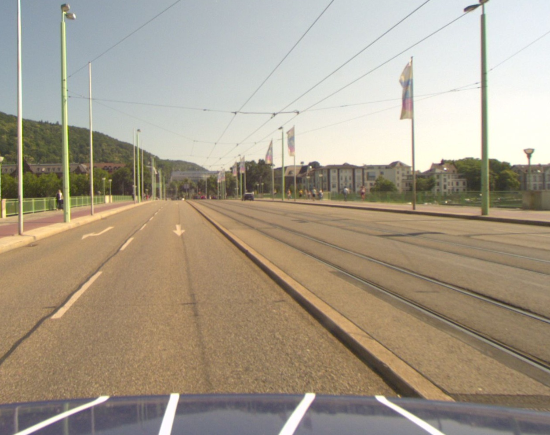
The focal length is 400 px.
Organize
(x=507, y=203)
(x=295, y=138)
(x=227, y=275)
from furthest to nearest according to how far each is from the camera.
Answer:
(x=295, y=138) → (x=507, y=203) → (x=227, y=275)

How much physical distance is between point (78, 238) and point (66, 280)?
767 cm

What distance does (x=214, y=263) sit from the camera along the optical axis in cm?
919

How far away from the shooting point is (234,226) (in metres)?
17.1

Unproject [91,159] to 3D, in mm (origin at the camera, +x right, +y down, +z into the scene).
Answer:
(-11776, -3661, 23423)

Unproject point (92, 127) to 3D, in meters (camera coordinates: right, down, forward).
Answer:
(-11.75, -5.70, 23.47)

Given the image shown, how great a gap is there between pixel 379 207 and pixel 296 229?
19.4 metres

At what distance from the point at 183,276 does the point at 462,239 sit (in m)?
10.0

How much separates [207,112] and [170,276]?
43.9 feet

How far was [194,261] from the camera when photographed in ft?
31.2

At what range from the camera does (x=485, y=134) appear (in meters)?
22.9

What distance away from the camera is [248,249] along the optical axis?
10.6 meters

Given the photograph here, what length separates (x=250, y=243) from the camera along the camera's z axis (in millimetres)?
12015

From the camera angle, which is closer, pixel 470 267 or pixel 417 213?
pixel 470 267

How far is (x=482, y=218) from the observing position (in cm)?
2252

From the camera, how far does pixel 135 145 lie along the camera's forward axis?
1930 inches

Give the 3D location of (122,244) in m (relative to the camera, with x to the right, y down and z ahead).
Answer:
(-5.04, 0.91, 12.33)

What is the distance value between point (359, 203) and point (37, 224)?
3132 cm

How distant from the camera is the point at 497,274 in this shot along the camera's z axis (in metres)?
8.50

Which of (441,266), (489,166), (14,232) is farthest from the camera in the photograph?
(489,166)

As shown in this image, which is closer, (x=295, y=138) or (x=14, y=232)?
(x=14, y=232)

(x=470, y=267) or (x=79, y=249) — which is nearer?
(x=470, y=267)

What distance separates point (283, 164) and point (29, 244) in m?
49.8
